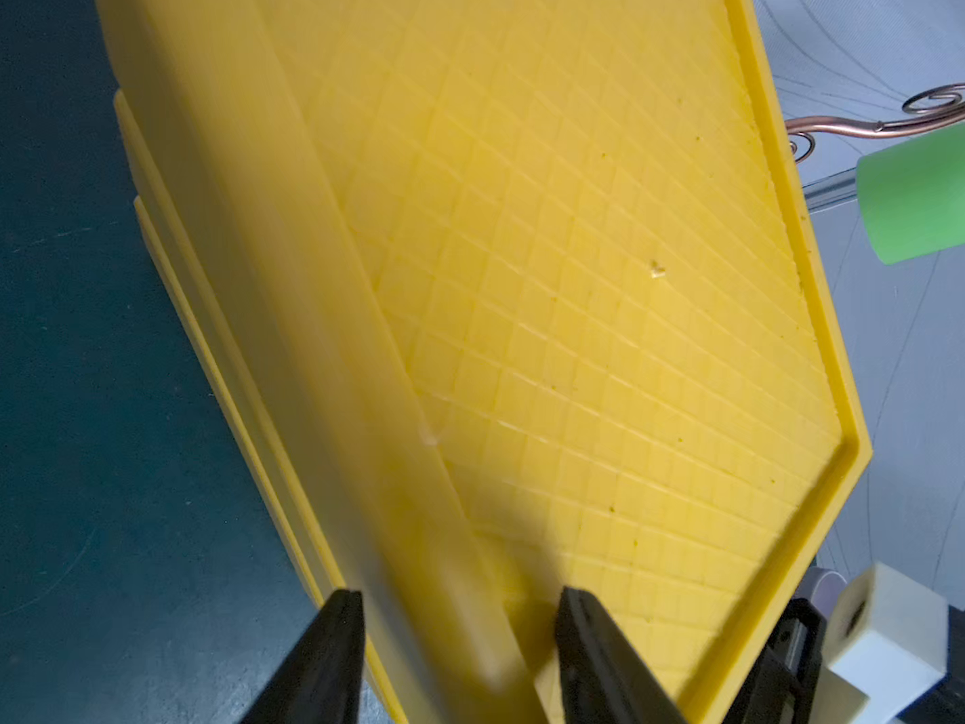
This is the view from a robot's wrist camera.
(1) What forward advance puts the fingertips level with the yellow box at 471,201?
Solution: Around 2.9 centimeters.
